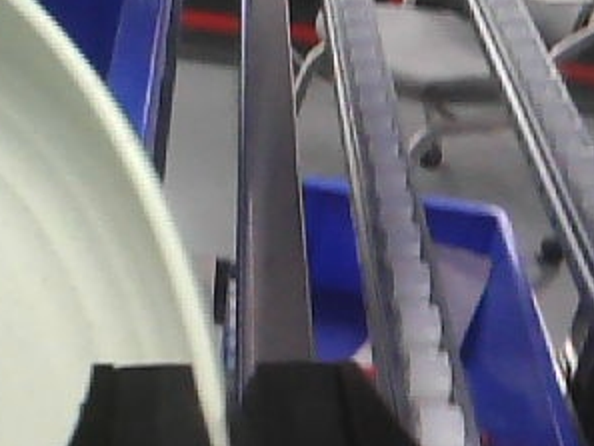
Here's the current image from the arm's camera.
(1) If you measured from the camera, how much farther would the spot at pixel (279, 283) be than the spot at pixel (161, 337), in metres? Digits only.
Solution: 0.333
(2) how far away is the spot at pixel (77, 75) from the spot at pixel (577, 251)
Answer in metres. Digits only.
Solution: 0.585
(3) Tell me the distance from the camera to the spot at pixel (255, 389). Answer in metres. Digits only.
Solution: 0.111
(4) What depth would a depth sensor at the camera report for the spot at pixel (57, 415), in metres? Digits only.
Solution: 0.161
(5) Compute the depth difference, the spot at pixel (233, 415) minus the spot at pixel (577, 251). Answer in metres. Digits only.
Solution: -0.574
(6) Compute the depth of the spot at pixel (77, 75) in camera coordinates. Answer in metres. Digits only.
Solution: 0.143
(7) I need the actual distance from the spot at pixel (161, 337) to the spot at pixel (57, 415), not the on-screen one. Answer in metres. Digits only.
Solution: 0.027
